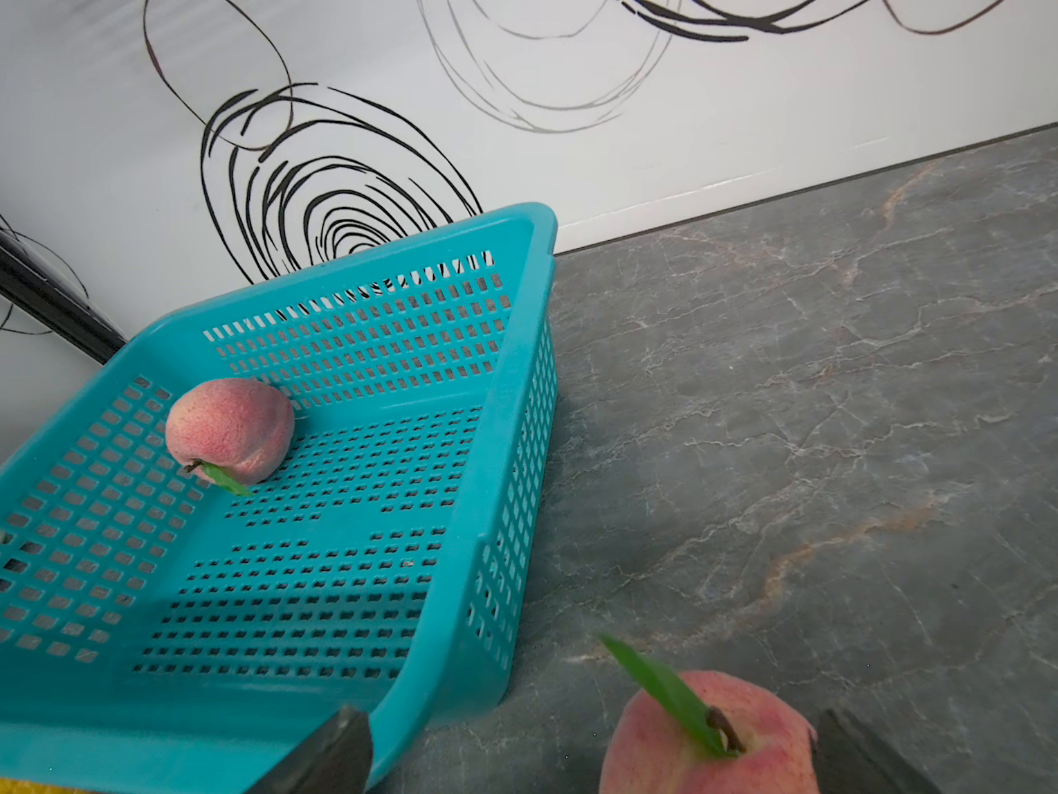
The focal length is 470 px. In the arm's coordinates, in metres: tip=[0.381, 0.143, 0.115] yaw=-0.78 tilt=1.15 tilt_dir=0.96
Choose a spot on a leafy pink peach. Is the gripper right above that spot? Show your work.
Leafy pink peach: at (708, 762)
Going straight down, the gripper lands at: (651, 709)
Gap right in the image ≈ 0.013 m
Gap up in the image ≈ -0.011 m
Image right, in the arm's axes = (cos(yaw), sin(yaw)) = (cos(-0.78), sin(-0.78)) = (0.711, -0.703)
Image up, in the arm's axes = (-sin(yaw), cos(yaw)) = (0.703, 0.711)
Move = gap right × image right + gap up × image up = 0.013 × (0.711, -0.703) + (-0.011) × (0.703, 0.711) = (0.002, -0.017) m
Target = tip + move = (0.381, 0.143) + (0.002, -0.017) = (0.383, 0.126) m
Length of the move = √(0.002² + (-0.017)²) = 0.017 m
Lined up (within 0.02 m)? 0.017 < 0.02, so yes
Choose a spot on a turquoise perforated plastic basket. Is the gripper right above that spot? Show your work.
Turquoise perforated plastic basket: at (158, 748)
Going straight down, the gripper lands at: (651, 709)
Gap right in the image ≈ -0.131 m
Gap up in the image ≈ -0.010 m
Image right, in the arm's axes = (cos(yaw), sin(yaw)) = (cos(-0.78), sin(-0.78)) = (0.711, -0.703)
Image up, in the arm's axes = (-sin(yaw), cos(yaw)) = (0.703, 0.711)
Move = gap right × image right + gap up × image up = -0.131 × (0.711, -0.703) + (-0.010) × (0.703, 0.711) = (-0.100, 0.085) m
Target = tip + move = (0.381, 0.143) + (-0.100, 0.085) = (0.281, 0.228) m
Length of the move = √((-0.100)² + 0.085²) = 0.131 m
Lined up (within 0.02 m)? 0.131 ≥ 0.02, so no
